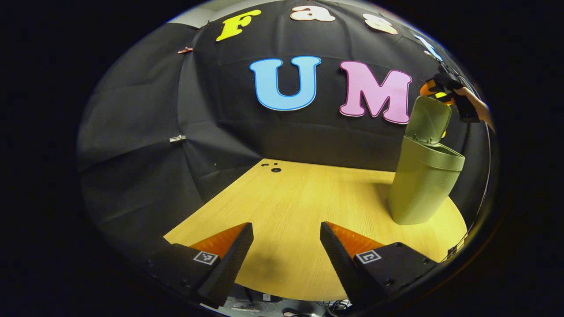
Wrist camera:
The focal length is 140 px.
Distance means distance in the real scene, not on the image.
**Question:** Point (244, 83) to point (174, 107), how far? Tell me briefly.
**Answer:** Roughly 39.6 cm.

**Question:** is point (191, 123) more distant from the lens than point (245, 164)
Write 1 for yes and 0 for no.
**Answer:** 0

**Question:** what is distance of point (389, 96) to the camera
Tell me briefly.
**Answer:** Maybe 43.3 cm.

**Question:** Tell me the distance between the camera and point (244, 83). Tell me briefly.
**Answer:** Approximately 59.8 cm.

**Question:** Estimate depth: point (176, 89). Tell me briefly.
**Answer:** 48.2 cm or so.

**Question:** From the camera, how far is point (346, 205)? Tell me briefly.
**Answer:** Estimated at 45.3 cm.

